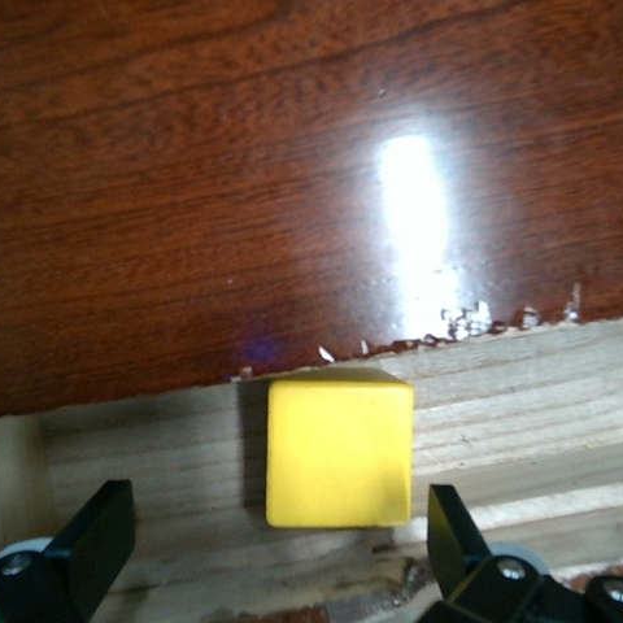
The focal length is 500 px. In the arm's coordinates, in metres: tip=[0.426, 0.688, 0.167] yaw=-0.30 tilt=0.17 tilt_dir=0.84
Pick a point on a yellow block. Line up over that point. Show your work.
Yellow block: pixel (340, 449)
Spot straight below the gripper: (285, 490)
Gap right in the picture ≈ 0.019 m
Gap up in the picture ≈ 0.013 m
Picture right, in the arm's axes = (cos(yaw), sin(yaw)) = (cos(-0.30), sin(-0.30)) = (0.955, -0.296)
Picture up, in the arm's axes = (-sin(yaw), cos(yaw)) = (0.296, 0.955)
Move = gap right × picture right + gap up × picture up = 0.019 × (0.955, -0.296) + 0.013 × (0.296, 0.955) = (0.022, 0.007) m
Goal = tip + move = (0.426, 0.688) + (0.022, 0.007) = (0.448, 0.695) m
Length of the move = √(0.022² + 0.007²) = 0.023 m
Lined up already (within 0.02 m)? 0.023 ≥ 0.02, so no
